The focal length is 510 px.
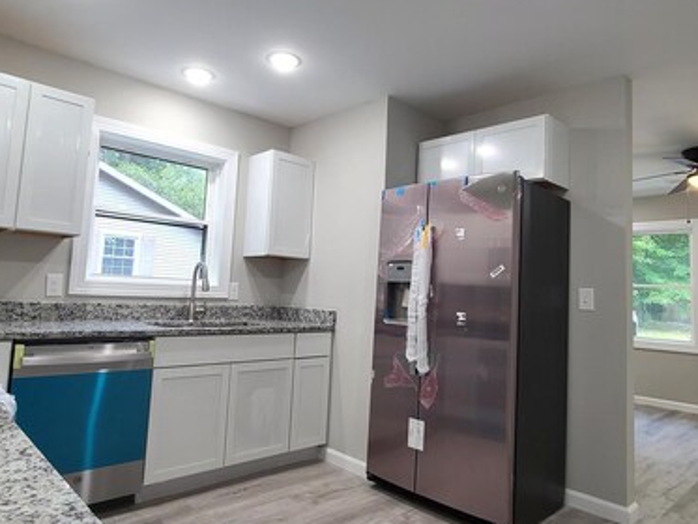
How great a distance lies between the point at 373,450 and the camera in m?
3.09

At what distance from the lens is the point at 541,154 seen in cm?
289

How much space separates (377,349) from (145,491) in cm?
147

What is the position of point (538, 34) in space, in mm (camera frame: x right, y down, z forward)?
(940, -1135, 2522)

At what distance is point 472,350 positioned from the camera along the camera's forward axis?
2638mm

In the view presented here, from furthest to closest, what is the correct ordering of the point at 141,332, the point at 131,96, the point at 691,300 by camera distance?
1. the point at 691,300
2. the point at 131,96
3. the point at 141,332

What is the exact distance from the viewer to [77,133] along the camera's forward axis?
277 centimetres

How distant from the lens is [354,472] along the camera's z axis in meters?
3.30

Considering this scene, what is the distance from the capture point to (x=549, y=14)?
2.34m

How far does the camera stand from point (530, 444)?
8.62 feet

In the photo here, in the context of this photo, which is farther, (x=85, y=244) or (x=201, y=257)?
(x=201, y=257)

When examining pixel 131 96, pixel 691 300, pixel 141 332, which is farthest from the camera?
pixel 691 300

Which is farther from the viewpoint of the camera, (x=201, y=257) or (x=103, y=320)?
(x=201, y=257)

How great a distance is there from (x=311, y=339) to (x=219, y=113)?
175cm

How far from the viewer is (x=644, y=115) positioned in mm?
3573

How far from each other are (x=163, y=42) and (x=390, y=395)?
7.71ft

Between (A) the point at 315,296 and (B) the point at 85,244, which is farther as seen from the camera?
(A) the point at 315,296

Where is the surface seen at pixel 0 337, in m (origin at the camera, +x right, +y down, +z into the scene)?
(-1.50, 0.32, 2.21)

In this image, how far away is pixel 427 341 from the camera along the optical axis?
282 centimetres

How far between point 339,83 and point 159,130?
1.23 meters

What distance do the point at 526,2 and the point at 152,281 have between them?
2683mm

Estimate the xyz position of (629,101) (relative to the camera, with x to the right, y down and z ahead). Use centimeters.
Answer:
(163, -93, 295)

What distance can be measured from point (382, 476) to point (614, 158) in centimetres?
226
